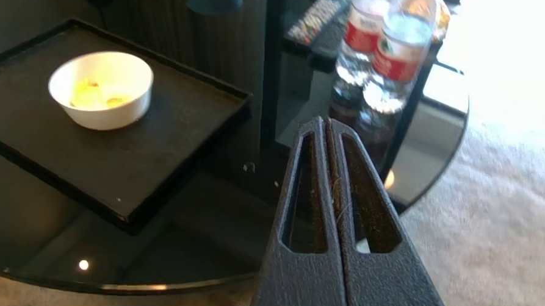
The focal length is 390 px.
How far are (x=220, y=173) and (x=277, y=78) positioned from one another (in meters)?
0.208

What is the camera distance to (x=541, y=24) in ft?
5.674

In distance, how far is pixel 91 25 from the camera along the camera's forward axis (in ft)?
2.147

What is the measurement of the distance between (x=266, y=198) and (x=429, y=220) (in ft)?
2.256

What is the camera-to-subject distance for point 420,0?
1.500 ft

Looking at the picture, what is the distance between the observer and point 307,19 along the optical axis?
71.6 centimetres

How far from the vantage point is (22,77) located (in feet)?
1.884

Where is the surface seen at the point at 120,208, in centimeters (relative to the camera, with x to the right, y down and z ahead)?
(-16.4, 6.1, 43.8)

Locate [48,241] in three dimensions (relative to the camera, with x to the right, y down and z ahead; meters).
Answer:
(-0.226, 0.090, 0.412)

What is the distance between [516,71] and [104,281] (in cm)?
162.5

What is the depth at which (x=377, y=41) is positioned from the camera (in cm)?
55.3

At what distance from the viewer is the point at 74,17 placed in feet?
2.187

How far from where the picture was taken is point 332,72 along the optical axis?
638 millimetres

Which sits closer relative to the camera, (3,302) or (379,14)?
(379,14)

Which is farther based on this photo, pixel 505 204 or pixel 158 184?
pixel 505 204

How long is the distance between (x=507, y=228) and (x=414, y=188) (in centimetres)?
68.9

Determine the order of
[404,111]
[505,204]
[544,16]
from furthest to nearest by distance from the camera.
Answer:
[544,16], [505,204], [404,111]

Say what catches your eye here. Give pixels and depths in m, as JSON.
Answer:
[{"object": "tray", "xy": [85, 161], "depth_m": 0.478}, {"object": "dish", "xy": [102, 89], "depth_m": 0.551}]
